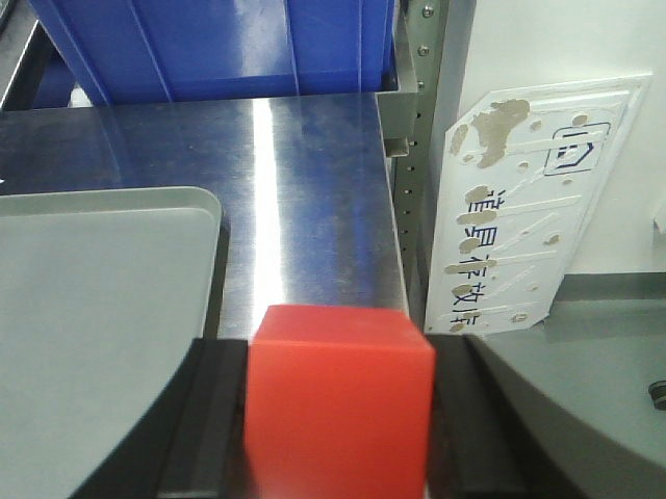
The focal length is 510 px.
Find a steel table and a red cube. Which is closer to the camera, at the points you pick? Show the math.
Steel table: at (312, 187), depth ≈ 43.6 cm
Red cube: at (339, 400), depth ≈ 8.4 cm
Compare the depths: 8.4 < 43.6
Closer to the camera: red cube
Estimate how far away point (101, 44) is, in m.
0.489
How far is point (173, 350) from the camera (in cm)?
33.5
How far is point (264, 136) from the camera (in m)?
0.487
